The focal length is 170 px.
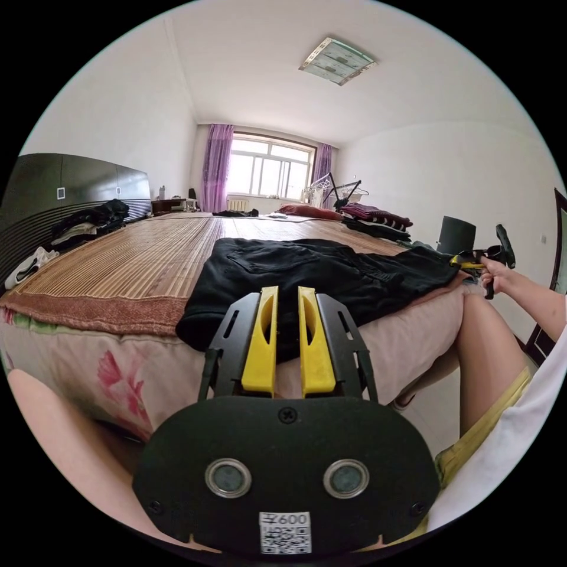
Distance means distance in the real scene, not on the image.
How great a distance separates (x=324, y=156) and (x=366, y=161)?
160.1 centimetres

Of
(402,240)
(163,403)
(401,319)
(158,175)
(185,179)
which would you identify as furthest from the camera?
(185,179)

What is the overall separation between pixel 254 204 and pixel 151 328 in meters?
5.685

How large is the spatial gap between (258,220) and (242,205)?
432.3cm

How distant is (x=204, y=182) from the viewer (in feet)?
13.325

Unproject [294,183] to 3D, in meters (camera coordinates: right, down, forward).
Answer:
(0.243, -3.615, 5.030)

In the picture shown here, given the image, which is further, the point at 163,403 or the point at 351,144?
the point at 351,144

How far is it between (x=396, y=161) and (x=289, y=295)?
15.695 feet

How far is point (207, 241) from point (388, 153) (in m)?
4.897

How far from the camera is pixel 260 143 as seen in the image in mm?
4113

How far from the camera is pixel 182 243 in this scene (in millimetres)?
535

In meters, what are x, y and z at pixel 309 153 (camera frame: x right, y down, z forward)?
(0.773, -4.672, 4.584)

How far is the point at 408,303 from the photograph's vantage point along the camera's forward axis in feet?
1.086

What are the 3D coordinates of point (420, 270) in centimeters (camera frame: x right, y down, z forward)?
(53.0, -7.9, 53.3)

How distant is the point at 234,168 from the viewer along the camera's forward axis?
4.292m

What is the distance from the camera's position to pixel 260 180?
4.729m

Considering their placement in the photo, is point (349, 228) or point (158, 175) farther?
point (158, 175)

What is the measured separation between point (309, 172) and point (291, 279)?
242.87 inches

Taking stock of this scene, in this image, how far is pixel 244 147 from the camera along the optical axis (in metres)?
4.057

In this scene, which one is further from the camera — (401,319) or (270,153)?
(270,153)

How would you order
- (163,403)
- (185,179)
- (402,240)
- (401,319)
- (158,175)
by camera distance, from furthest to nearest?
1. (185,179)
2. (158,175)
3. (402,240)
4. (401,319)
5. (163,403)

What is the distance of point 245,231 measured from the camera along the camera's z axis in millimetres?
843

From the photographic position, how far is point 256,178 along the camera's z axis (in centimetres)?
466.4
